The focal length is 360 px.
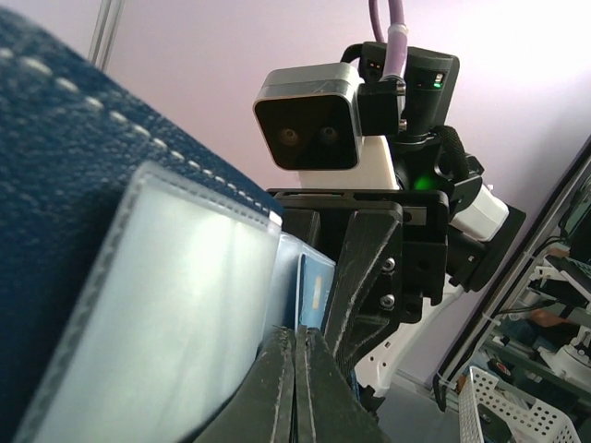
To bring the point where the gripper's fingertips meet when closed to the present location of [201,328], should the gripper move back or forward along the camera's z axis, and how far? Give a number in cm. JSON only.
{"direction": "back", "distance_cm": 3.4}

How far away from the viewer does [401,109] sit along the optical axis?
154mm

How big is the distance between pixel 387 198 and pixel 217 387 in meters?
0.141

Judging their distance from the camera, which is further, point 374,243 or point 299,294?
point 374,243

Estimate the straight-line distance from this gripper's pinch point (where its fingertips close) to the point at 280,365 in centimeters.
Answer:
2.3

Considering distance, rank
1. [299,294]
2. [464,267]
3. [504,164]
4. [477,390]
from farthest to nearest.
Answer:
[477,390] → [504,164] → [464,267] → [299,294]

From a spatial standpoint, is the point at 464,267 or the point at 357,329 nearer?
the point at 357,329

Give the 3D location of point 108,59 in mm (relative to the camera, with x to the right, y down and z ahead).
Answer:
(-412, -356, 801)

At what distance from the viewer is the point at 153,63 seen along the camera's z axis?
78.6cm

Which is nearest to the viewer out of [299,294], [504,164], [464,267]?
[299,294]

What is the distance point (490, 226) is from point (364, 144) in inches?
12.15

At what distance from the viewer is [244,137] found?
0.785 meters

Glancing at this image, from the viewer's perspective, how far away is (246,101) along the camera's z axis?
0.768 m

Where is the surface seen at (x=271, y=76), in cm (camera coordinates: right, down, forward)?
(-0.9, -6.2, 15.7)

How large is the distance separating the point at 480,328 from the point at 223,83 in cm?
75.2

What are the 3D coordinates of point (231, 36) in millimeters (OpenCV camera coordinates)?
(-127, -378, 744)

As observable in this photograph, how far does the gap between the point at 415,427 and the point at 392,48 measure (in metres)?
0.728

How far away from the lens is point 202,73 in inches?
30.38

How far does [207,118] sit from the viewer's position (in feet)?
2.595

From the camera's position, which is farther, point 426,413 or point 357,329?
point 426,413

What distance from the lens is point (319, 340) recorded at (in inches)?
3.25

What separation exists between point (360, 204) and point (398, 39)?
85mm

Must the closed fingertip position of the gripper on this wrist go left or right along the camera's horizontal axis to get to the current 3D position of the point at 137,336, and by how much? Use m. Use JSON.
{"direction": "left", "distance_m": 0.022}

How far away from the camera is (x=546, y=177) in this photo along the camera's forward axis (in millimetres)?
683

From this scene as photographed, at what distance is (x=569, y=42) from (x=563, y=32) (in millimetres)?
20

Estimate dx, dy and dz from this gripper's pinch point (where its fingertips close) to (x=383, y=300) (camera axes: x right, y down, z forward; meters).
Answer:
(0.043, 0.005, 0.077)

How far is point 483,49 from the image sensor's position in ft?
2.149
